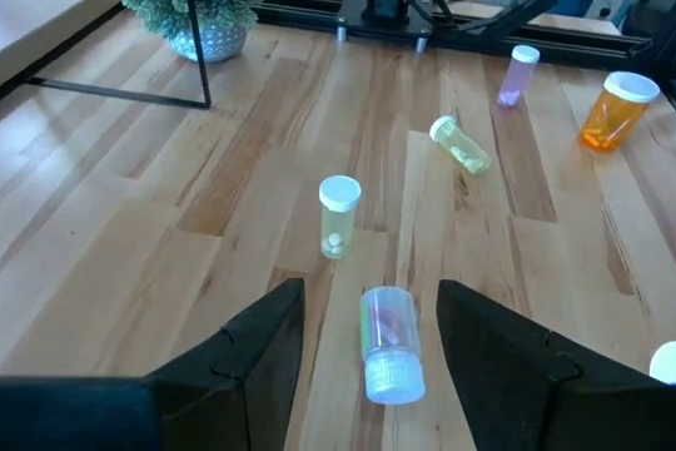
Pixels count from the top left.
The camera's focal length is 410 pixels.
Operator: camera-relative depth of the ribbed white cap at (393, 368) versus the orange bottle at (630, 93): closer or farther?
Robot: closer
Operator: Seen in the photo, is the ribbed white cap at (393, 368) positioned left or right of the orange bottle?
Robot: left
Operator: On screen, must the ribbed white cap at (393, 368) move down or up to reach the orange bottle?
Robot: up
